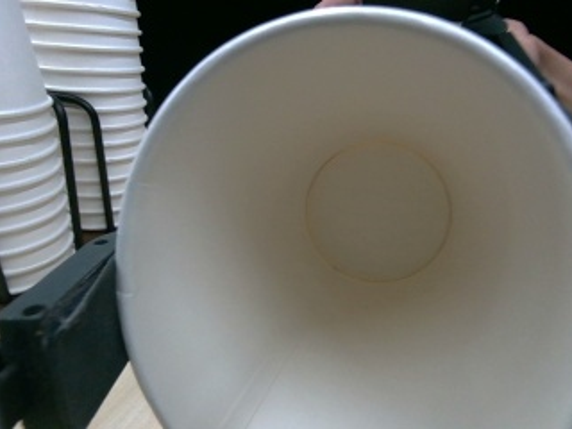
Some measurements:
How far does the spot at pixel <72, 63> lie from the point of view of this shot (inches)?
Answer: approx. 10.7 in
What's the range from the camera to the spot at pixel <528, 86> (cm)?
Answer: approx. 5.1 cm
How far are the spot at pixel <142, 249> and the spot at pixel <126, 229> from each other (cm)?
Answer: approx. 0.5 cm
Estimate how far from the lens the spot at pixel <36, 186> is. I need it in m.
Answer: approx. 0.244 m
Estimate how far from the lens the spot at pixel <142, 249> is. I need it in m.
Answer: approx. 0.074 m
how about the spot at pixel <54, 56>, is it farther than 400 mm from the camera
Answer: no
